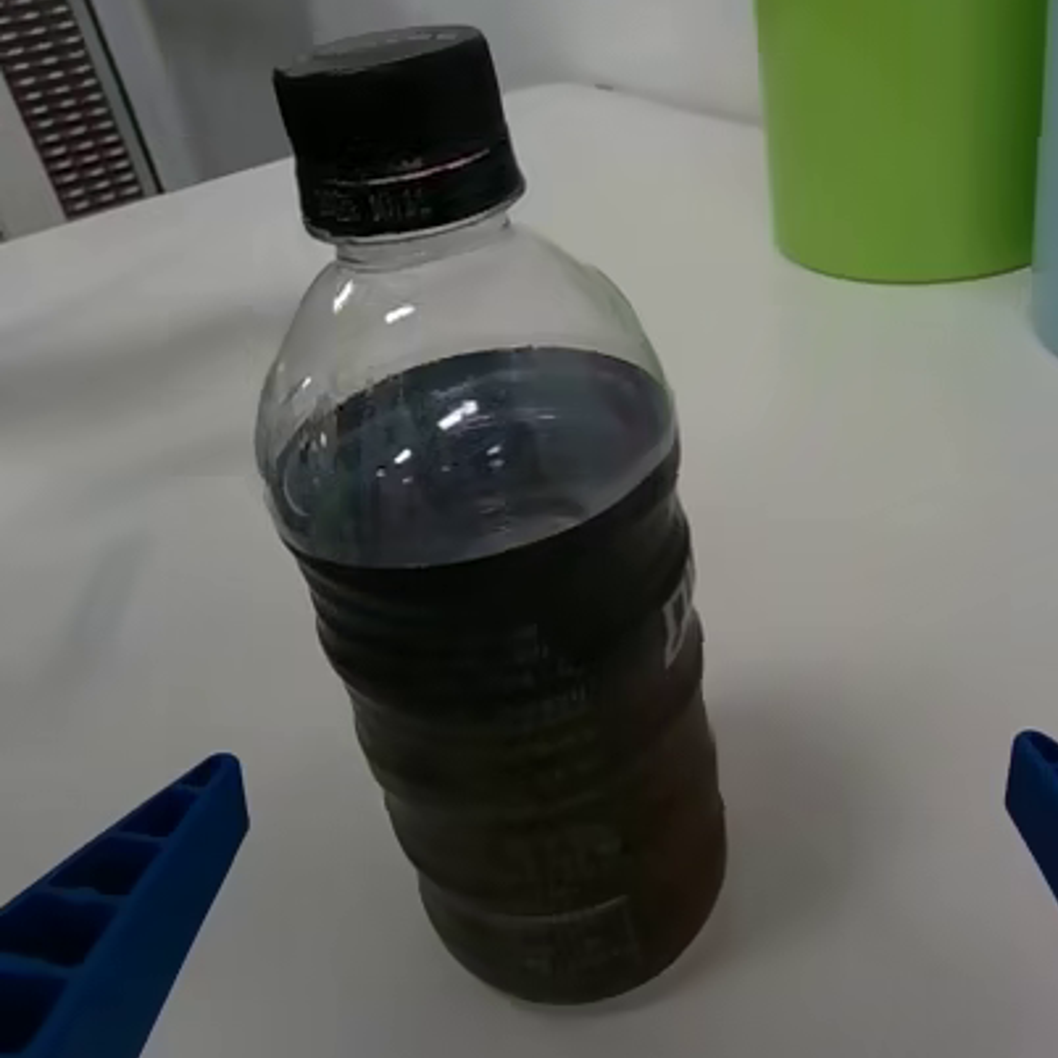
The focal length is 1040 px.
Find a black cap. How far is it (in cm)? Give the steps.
Position in the image: (398, 125)
Edge pixels: (297, 154), (502, 107)
Apparent size = sqrt((502 - 297)^2 + (154 - 107)^2) = 210 px
Real size ≈ 2.8 cm
Distance = focal length * real size / apparent size = 1040 * 2.8 / 210 = 13.9 cm
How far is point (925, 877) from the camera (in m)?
0.228
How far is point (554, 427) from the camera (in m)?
0.150
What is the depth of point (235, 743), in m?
0.293
